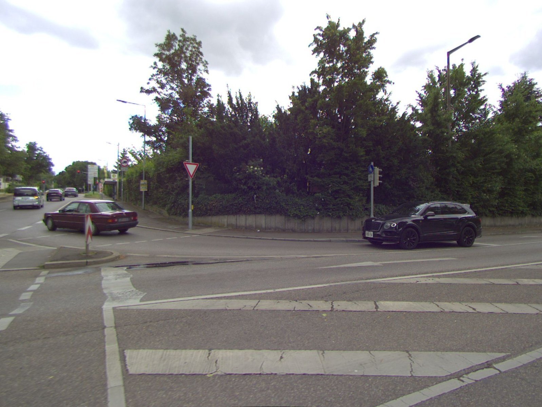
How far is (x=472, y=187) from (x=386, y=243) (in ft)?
43.7

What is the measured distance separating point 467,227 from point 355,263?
769cm

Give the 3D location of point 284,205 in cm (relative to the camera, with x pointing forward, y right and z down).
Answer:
(1647, 65, 8)

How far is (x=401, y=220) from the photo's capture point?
1194cm

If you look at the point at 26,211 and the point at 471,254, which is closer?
the point at 471,254

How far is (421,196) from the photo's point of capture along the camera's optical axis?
19591mm

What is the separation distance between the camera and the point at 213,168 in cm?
1851

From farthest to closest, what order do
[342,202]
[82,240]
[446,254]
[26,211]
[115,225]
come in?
[26,211] → [342,202] → [115,225] → [82,240] → [446,254]

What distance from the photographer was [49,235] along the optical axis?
11608 mm

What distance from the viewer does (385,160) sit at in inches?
703

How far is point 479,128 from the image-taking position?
20.8m

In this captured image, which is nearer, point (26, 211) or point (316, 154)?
point (316, 154)

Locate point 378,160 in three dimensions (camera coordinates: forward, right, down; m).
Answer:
(17.61, 5.67, -2.19)

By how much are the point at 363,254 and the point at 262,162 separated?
871 cm

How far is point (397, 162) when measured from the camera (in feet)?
61.0

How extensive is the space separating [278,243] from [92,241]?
238 inches

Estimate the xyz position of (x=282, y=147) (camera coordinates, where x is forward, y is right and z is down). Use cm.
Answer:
(1700, 58, -272)

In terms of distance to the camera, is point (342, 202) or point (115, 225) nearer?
point (115, 225)

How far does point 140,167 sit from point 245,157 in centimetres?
1456

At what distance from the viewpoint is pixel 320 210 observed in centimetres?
1677

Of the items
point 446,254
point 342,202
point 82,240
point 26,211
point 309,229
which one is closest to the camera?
point 446,254

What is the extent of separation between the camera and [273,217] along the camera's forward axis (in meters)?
16.5

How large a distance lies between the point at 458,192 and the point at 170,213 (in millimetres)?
18017
